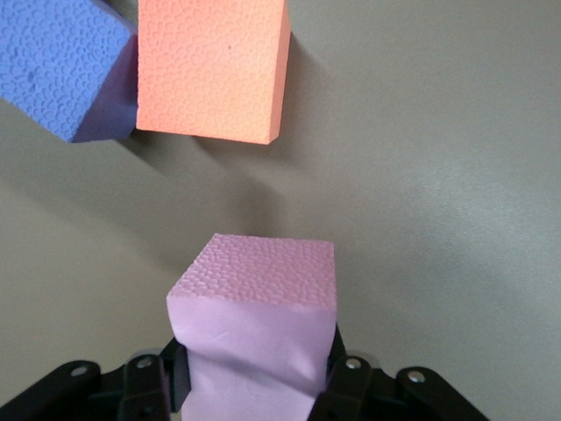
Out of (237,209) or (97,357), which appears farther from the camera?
(97,357)

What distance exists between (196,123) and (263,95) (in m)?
0.03

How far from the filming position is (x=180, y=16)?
13.7 centimetres

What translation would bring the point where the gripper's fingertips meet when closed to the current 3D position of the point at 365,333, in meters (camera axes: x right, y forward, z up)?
(0.069, 0.079, -0.023)

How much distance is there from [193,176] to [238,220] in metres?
0.04

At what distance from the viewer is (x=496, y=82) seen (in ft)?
0.64

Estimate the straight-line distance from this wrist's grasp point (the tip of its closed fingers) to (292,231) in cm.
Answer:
8.0

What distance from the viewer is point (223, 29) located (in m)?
0.14

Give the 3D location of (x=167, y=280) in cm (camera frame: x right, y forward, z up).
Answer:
(-8.1, 23.8, -4.6)

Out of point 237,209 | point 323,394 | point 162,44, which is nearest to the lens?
point 323,394

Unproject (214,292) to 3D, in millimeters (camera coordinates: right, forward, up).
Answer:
(-24, 120, -28)

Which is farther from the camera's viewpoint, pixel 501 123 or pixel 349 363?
pixel 501 123

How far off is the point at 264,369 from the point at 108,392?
0.05 meters

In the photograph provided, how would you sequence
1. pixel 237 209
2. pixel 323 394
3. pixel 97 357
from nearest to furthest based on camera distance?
pixel 323 394, pixel 237 209, pixel 97 357

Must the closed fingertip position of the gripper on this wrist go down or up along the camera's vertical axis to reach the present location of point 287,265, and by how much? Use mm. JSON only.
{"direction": "up", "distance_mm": 41}

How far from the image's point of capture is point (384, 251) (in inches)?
8.89

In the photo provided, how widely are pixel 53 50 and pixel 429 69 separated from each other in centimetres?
19.1

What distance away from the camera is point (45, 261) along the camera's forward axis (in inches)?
9.37

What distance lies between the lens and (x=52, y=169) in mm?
220

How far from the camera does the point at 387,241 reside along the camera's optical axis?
0.734 feet

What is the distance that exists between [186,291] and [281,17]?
11.3 centimetres

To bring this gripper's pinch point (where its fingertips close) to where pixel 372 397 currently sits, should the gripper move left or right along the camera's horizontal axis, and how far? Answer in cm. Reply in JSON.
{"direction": "right", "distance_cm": 3.7}

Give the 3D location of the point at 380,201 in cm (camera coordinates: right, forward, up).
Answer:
(6.2, 21.7, 0.8)

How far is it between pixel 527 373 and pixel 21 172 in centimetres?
38.0

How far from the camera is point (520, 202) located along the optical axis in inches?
8.40

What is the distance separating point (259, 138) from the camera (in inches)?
5.85

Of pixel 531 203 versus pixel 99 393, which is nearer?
pixel 99 393
